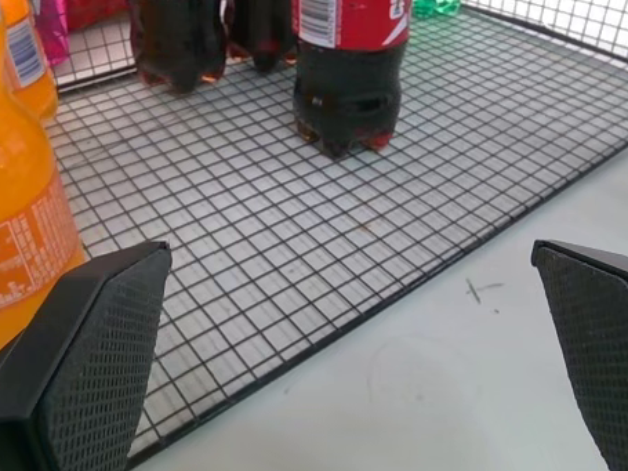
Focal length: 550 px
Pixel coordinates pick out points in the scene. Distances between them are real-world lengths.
The segment joining the point at (561, 184) and the point at (349, 373) has a length of 17 cm.
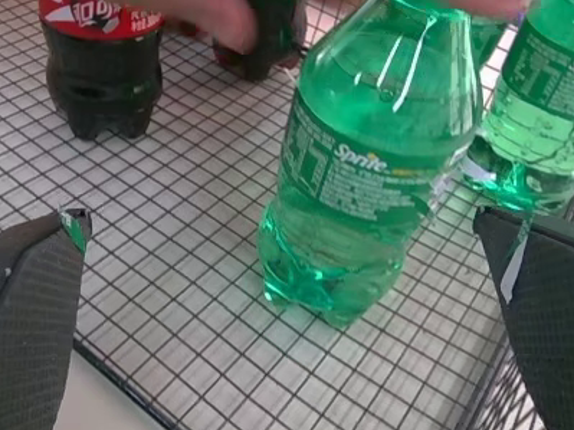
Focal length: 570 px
The segment joining the point at (36, 414) and the point at (26, 190) has a length of 23 cm.
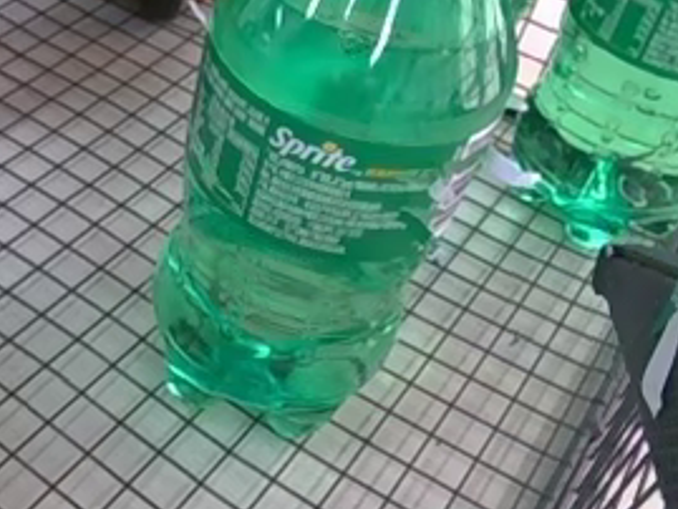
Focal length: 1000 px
The segment joining the point at (207, 54) and the point at (255, 94) has a length of 2 cm.
